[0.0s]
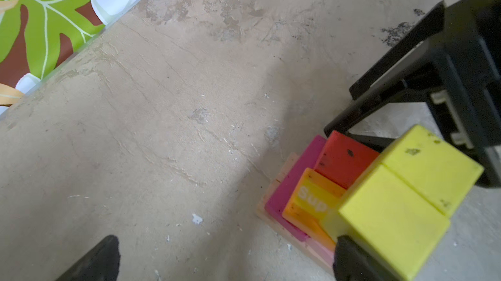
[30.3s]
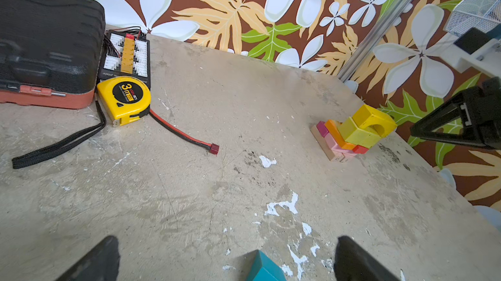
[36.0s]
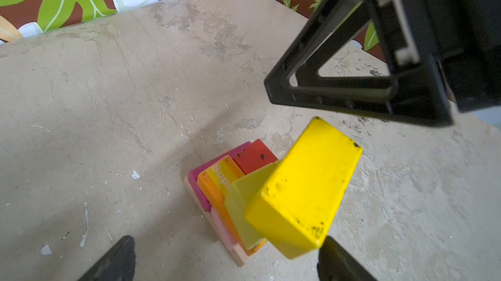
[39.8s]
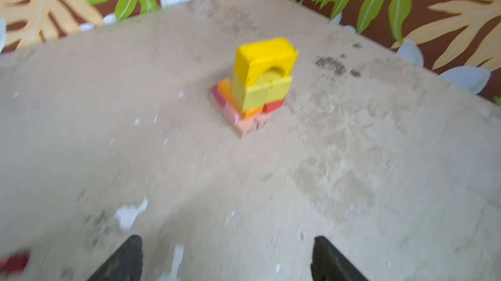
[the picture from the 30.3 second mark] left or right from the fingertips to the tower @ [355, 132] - Right.
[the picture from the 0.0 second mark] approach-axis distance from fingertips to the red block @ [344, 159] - 4 centimeters.
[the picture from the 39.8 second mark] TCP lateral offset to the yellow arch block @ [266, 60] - Right 4 centimeters.
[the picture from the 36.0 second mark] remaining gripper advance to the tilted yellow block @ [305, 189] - 1 centimeter.
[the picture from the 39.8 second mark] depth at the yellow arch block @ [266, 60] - 21 centimeters.
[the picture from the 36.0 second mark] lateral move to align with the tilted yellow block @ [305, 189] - Right 3 centimeters.
